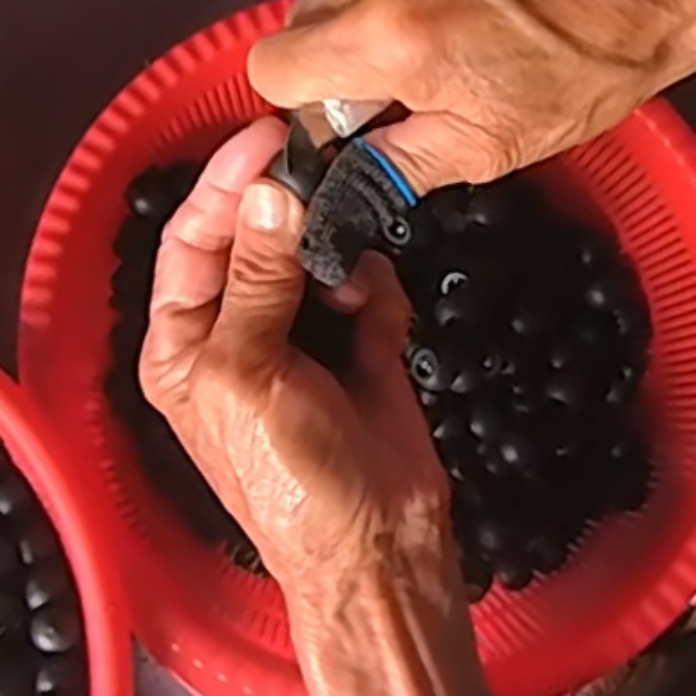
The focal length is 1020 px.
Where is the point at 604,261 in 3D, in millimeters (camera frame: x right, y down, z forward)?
(96, -33, 391)

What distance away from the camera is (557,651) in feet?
1.06

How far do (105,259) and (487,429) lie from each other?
0.15 metres

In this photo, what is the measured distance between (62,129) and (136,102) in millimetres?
104

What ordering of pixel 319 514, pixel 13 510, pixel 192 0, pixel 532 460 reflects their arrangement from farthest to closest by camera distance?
pixel 192 0 > pixel 532 460 > pixel 13 510 > pixel 319 514

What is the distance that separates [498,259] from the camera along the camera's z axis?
0.37 metres

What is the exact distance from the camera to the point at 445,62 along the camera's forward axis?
23.3 cm

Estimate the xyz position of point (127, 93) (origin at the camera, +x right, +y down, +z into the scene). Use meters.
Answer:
(-0.075, -0.086, 0.335)

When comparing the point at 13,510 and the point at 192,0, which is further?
the point at 192,0

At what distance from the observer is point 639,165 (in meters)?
0.36

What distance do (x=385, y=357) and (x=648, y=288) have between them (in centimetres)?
14.9

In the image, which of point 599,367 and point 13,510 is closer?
point 13,510

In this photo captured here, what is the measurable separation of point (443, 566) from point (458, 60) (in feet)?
0.44

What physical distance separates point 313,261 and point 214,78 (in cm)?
12.0

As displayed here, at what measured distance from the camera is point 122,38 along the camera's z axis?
0.43 meters

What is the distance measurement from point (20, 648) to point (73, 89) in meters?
0.23

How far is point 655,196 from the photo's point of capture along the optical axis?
367mm

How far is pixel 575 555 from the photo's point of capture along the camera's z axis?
372 mm

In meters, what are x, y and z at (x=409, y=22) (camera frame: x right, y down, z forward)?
(0.014, -0.074, 0.228)

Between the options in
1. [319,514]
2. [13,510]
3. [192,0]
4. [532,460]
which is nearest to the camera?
[319,514]

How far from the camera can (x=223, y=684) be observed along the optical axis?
0.31m

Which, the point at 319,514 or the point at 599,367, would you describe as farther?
the point at 599,367

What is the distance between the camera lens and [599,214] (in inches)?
15.42
